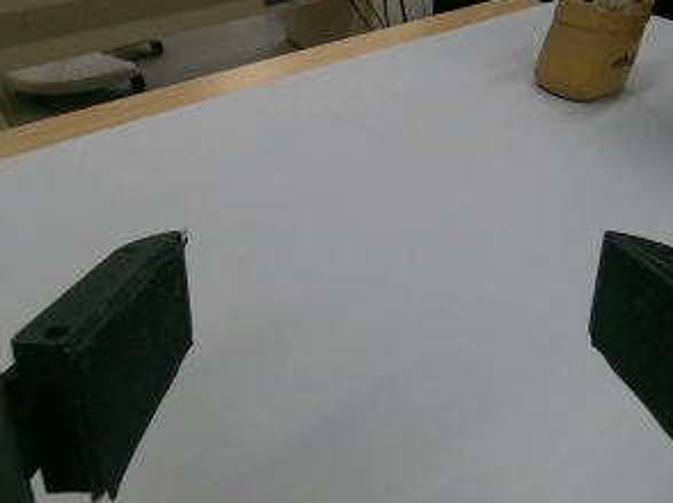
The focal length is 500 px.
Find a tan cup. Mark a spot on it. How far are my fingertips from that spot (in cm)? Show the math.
Where the fingertips would meet: at (382, 260), depth ≈ 11.4 cm
Tan cup: at (589, 51), depth ≈ 39.9 cm
Ahead = object depth − fingertip depth = 39.9 − 11.4 = 28.5 cm
Right of the fingertips ≈ 19.2 cm
Down from the fingertips ≈ -15.0 cm
Distance = √(ahead² + right² + down²) = √(28.5² + 19.2² + (-15.0)²) = 37.5 cm
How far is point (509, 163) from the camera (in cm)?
35.6
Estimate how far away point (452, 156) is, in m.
0.365
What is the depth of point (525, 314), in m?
0.254
